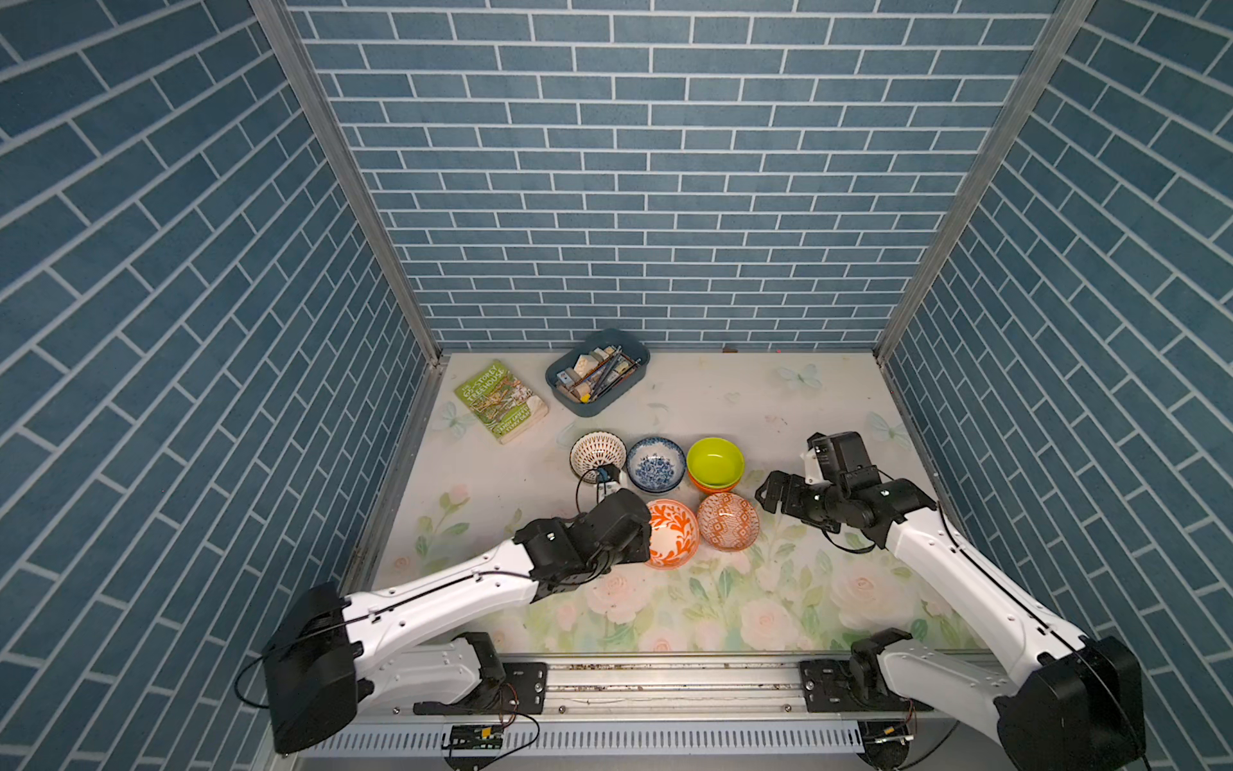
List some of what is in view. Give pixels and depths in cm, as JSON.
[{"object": "lime green plastic bowl", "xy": [715, 463], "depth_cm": 98.5}, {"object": "green paperback book", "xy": [507, 408], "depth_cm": 107.7}, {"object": "teal plastic bin", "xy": [607, 369], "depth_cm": 116.0}]
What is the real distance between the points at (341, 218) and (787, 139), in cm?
84.6
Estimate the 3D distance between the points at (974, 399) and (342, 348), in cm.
122.9
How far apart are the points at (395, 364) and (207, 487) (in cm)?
52.0
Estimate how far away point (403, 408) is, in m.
1.132
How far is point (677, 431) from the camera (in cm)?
107.4
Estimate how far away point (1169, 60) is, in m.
0.599
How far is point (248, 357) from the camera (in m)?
0.674
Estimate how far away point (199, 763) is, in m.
0.603
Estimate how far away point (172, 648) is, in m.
0.565
